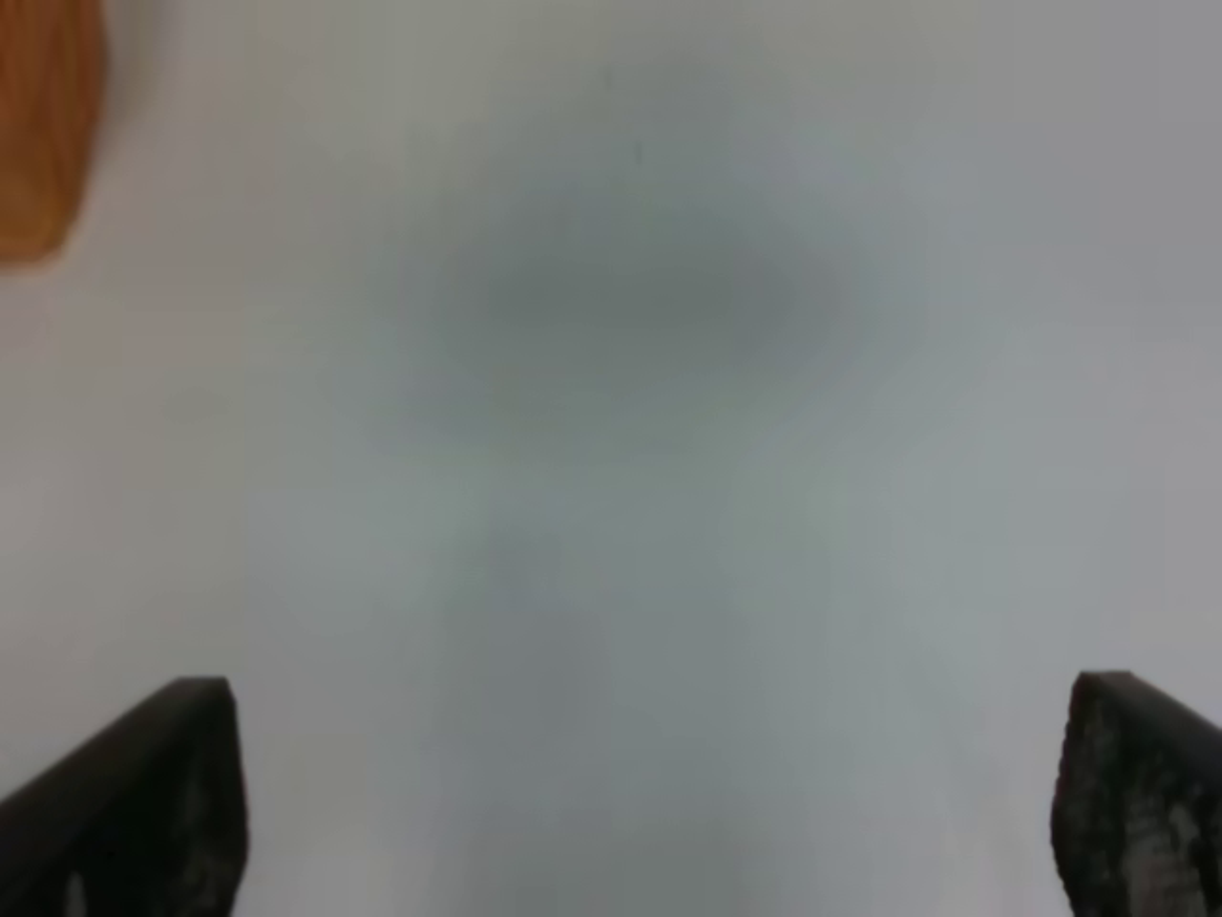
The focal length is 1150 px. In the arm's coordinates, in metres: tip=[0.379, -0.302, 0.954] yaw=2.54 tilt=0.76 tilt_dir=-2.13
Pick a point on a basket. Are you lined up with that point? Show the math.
Basket: at (42, 134)
Where the gripper would land, going straight down: (658, 855)
Gap right in the image ≈ -0.207 m
Gap up in the image ≈ 0.239 m
Image right, in the arm's axes = (cos(yaw), sin(yaw)) = (cos(2.54), sin(2.54)) = (-0.824, 0.566)
Image up, in the arm's axes = (-sin(yaw), cos(yaw)) = (-0.566, -0.824)
Move = gap right * image right + gap up * image up = -0.207 * (-0.824, 0.566) + 0.239 * (-0.566, -0.824) = (0.035, -0.314) m
New position = tip + move = (0.379, -0.302) + (0.035, -0.314) = (0.414, -0.616) m
Length of the move = sqrt(0.035^2 + (-0.314)^2) = 0.316 m
Lined up (within 0.02 m)? 0.316 >= 0.02, so no
